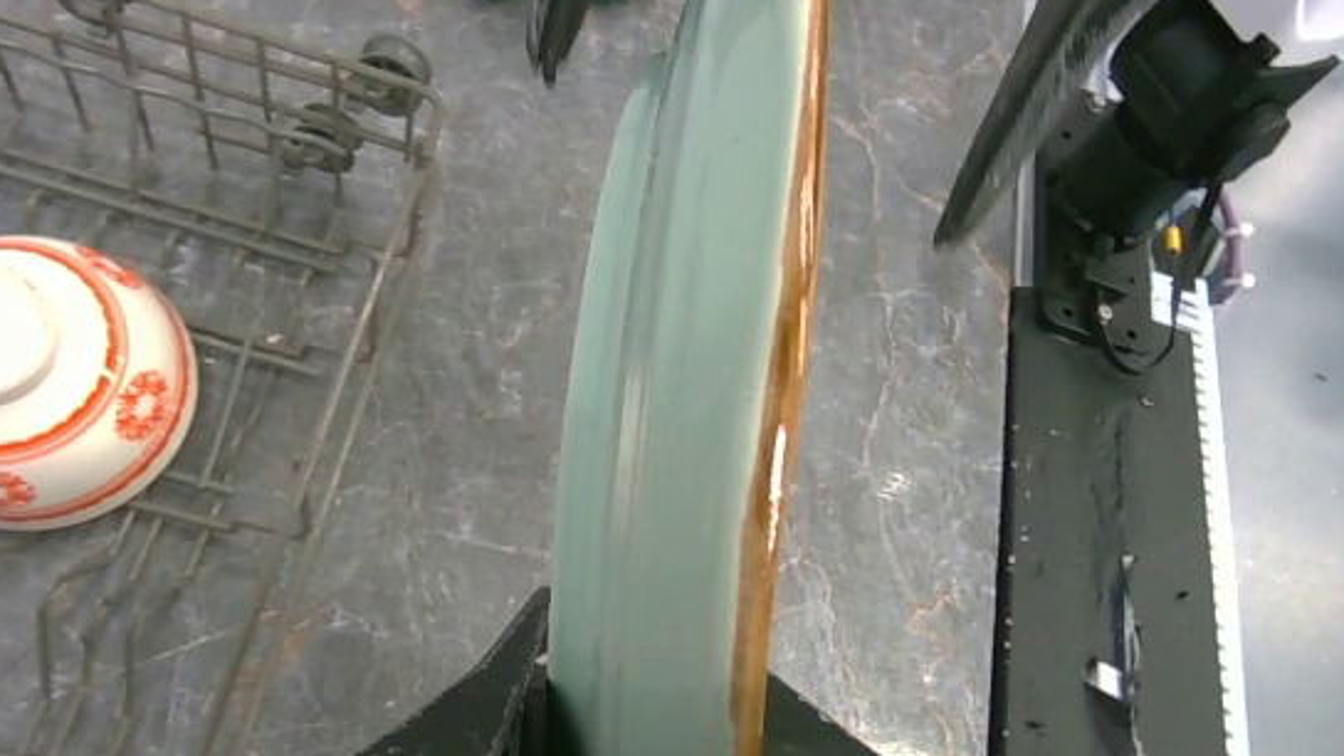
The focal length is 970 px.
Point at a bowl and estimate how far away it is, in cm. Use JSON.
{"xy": [23, 361], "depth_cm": 32.2}
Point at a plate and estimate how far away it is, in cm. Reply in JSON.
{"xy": [688, 361], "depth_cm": 7.6}
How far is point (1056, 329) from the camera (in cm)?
53.5
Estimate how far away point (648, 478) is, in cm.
7.7
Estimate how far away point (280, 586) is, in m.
0.381
